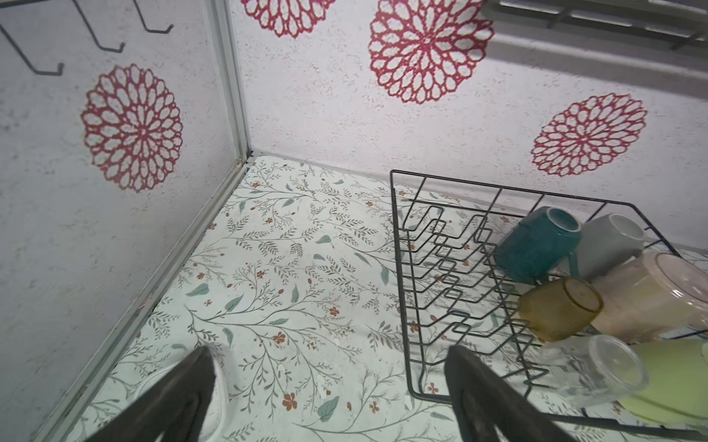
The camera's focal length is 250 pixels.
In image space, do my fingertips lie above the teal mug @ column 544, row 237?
no
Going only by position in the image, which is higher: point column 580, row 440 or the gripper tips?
the gripper tips
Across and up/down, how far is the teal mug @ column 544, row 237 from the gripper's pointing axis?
314 millimetres right, then 103 millimetres down
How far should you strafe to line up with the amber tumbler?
310 millimetres right
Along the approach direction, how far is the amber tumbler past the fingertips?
192 millimetres
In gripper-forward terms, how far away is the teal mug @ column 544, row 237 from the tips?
259 millimetres
